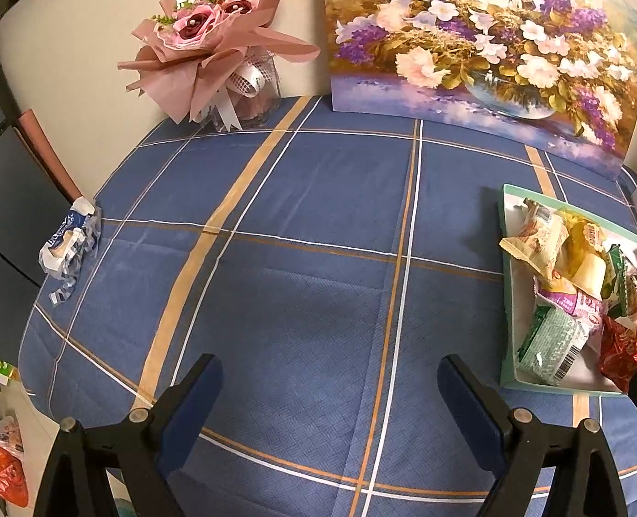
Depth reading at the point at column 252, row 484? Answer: 6.7 in
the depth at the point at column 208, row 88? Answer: 13.3 in
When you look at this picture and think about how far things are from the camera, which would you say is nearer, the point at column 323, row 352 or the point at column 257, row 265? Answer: the point at column 323, row 352
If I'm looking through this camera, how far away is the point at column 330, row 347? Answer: 9.2 in
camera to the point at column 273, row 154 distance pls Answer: 16.1 in
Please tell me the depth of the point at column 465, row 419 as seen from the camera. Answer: 3.0 in
